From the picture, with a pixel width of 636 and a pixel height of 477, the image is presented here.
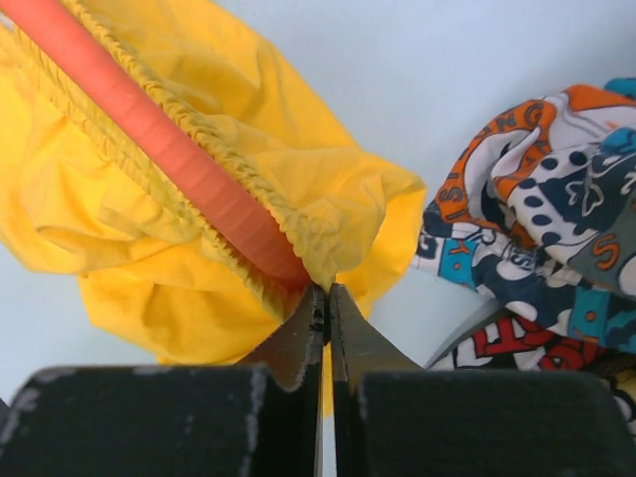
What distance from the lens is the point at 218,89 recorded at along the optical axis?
0.276 m

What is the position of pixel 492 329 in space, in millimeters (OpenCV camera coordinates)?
(141, 74, 335)

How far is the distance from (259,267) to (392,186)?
0.133 m

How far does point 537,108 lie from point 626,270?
220 mm

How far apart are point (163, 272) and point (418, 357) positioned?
0.686ft

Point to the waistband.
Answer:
[214,145]

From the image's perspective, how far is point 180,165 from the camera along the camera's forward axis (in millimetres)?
139

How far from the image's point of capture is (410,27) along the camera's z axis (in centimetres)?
37.8

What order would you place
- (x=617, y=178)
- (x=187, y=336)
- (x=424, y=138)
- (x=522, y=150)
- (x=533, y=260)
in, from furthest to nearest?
(x=424, y=138), (x=522, y=150), (x=533, y=260), (x=187, y=336), (x=617, y=178)

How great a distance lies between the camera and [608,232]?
0.211m

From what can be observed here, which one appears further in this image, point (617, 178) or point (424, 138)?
point (424, 138)

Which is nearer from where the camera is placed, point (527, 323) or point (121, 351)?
point (121, 351)

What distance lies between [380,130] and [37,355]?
30.3 cm

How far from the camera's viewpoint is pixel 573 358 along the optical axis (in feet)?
0.998

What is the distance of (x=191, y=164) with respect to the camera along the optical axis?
139mm

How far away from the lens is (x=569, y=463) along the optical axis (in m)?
0.029

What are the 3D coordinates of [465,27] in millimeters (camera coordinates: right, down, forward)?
(139, -199, 392)

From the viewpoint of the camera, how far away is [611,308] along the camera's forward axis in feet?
0.768
